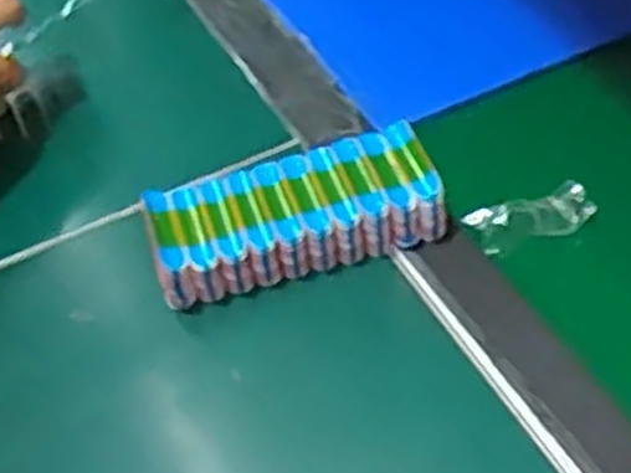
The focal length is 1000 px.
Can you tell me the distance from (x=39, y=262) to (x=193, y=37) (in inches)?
9.07

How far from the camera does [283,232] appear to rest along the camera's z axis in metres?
0.524

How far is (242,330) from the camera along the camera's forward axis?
0.522m

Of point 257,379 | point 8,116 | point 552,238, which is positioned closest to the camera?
point 257,379

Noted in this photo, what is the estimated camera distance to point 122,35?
0.715m

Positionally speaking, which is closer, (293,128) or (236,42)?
(293,128)

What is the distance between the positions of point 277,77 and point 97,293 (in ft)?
0.683

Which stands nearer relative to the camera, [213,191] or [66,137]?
[213,191]

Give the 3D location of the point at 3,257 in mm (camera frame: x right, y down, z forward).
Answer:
(-172, 12, 569)

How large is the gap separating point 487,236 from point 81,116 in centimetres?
27.4

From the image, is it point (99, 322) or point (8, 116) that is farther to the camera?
point (8, 116)

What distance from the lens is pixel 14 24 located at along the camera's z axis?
0.615 meters

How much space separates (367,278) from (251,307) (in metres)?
0.063

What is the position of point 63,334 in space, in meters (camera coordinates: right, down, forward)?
(-0.129, 0.051, 0.525)

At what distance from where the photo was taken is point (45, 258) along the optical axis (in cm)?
56.8

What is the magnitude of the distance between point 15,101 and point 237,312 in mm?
212

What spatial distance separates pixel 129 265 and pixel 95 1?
0.764 feet

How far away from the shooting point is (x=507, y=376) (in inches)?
18.59

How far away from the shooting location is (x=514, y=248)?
543 millimetres

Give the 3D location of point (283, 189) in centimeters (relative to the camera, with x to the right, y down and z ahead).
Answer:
(-1.7, -2.6, 55.1)

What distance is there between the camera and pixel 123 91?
0.678m

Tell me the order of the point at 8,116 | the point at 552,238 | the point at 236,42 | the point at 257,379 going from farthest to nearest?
the point at 236,42
the point at 8,116
the point at 552,238
the point at 257,379

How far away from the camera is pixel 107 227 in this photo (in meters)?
0.573
